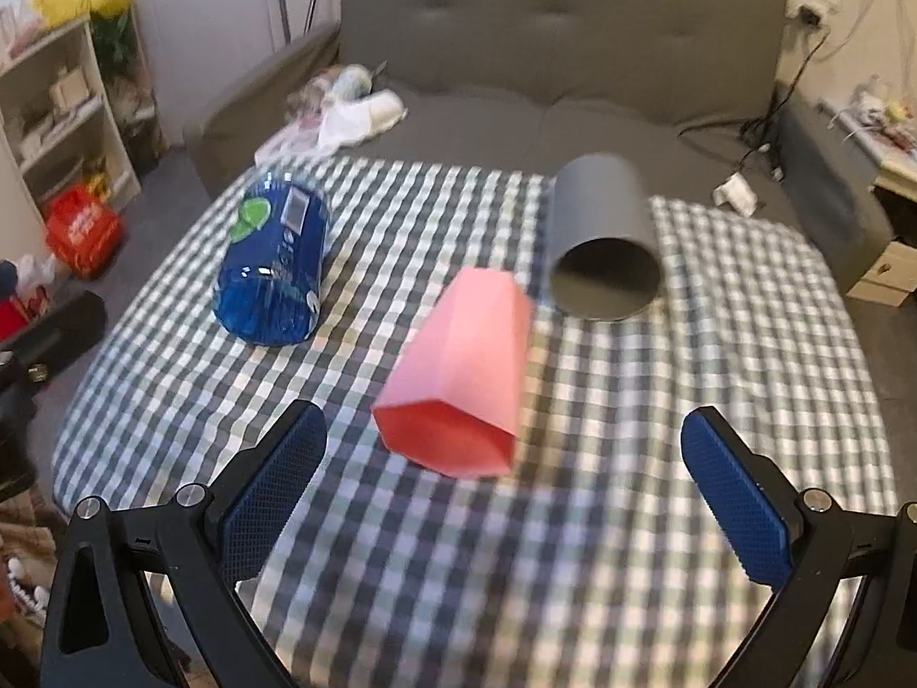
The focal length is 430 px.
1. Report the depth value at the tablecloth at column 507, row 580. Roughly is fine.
160 mm.
